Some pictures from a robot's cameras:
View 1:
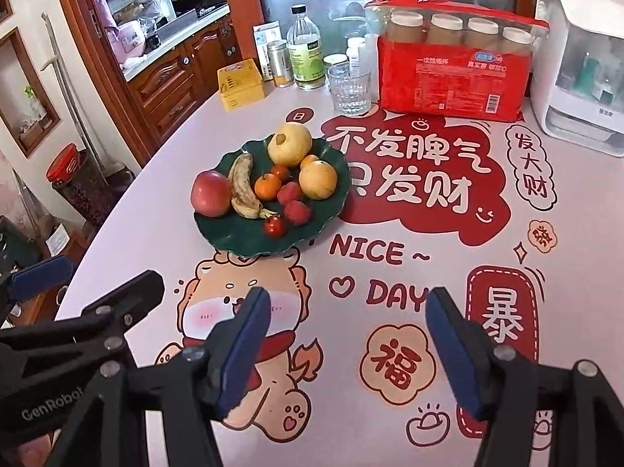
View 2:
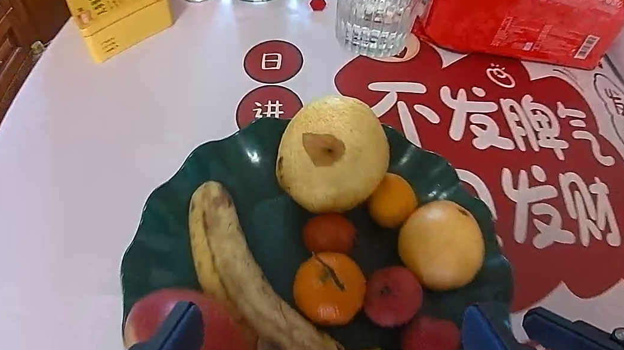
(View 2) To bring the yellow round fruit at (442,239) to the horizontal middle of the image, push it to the left.
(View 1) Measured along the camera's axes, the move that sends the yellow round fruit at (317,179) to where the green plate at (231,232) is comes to 0.122 m to the left, 0.074 m down and 0.003 m back.
